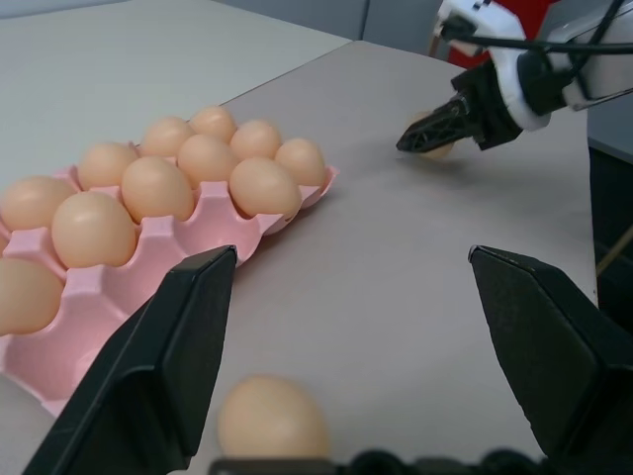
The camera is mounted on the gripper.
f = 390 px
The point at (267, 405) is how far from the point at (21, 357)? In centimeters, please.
Approx. 10.6 cm.
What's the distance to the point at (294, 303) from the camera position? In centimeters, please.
Approx. 23.2 cm.
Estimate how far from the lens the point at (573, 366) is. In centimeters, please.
Approx. 6.4 cm.
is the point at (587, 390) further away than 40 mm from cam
Yes.
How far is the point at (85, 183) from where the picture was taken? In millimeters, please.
Approx. 235 mm.
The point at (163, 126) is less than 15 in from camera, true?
Yes.
